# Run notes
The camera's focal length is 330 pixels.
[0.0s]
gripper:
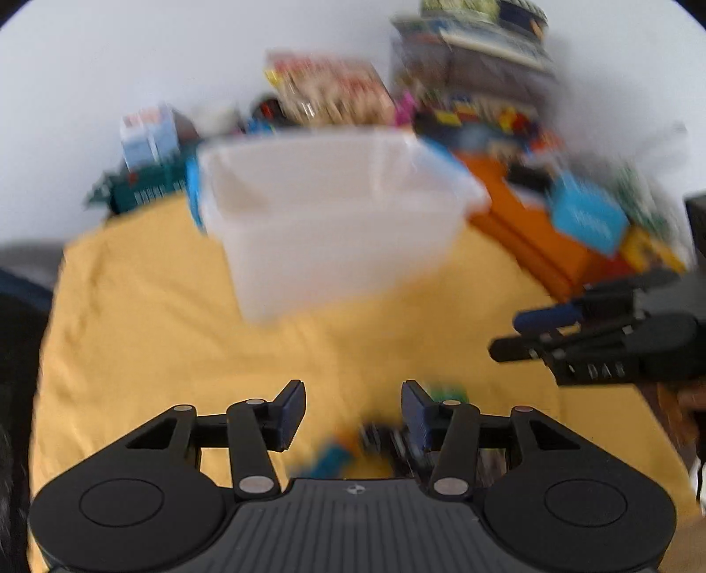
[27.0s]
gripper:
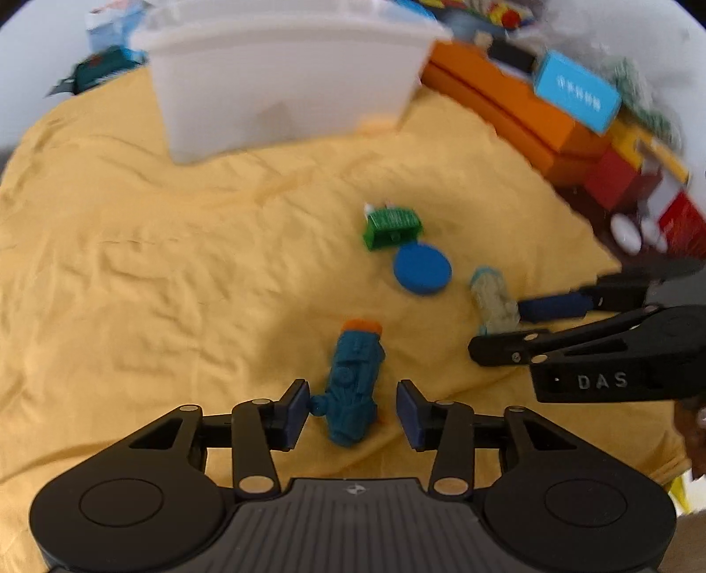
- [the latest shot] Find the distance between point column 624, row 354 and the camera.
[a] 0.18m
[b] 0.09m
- b
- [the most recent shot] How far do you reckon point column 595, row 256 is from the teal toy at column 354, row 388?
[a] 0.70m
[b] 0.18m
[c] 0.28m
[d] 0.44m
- c
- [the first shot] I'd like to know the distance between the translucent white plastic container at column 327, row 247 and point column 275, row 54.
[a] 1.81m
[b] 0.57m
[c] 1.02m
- b
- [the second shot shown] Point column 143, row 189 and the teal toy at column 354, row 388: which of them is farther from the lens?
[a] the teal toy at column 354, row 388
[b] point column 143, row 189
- b
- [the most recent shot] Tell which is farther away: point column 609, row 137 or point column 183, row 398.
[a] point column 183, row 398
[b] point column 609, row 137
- b
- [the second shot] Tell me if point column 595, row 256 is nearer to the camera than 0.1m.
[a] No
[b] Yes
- a
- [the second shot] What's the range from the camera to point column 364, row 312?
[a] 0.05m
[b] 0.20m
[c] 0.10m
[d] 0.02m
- b
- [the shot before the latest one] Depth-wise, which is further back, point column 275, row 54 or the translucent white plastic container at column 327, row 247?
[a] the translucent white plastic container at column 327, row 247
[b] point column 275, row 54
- b
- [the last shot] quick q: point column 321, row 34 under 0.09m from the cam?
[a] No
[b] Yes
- a
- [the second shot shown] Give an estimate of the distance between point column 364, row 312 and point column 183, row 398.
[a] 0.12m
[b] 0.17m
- a
